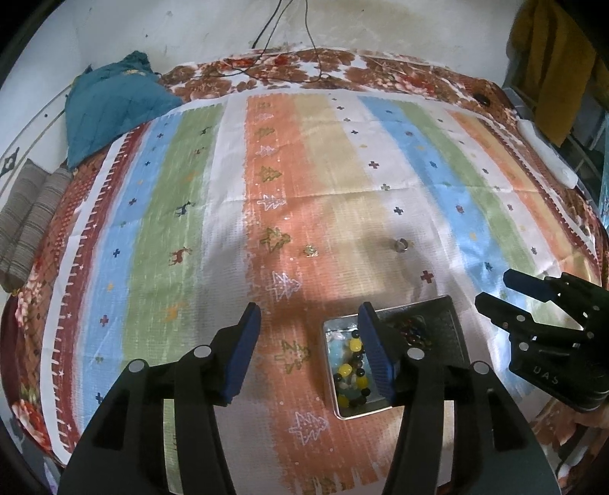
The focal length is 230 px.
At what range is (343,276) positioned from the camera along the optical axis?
0.28 meters

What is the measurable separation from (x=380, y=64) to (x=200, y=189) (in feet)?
2.75

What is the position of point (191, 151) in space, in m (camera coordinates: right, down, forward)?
(-0.240, -0.203, 0.404)

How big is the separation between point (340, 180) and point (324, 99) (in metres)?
0.33

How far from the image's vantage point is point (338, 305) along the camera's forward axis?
0.866ft

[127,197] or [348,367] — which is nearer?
[348,367]

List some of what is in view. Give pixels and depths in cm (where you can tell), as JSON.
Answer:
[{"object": "silver ring", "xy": [400, 244]}, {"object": "yellow beads", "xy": [346, 369], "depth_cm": 21.8}, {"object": "tin", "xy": [339, 412], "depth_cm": 15.2}]

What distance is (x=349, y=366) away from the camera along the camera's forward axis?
219 millimetres

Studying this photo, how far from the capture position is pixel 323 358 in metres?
0.23

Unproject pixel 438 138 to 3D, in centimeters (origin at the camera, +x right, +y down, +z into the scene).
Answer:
(33.0, -28.7, 47.9)

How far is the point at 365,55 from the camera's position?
0.67 m

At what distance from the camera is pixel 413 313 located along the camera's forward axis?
229mm

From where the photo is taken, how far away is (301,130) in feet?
1.45

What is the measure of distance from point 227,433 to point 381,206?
0.36 meters

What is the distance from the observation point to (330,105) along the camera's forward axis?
51.2 centimetres

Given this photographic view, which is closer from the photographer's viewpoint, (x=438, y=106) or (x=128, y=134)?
(x=128, y=134)

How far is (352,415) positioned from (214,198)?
0.34 m

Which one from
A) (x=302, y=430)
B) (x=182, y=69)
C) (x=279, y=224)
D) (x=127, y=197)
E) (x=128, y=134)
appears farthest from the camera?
(x=182, y=69)
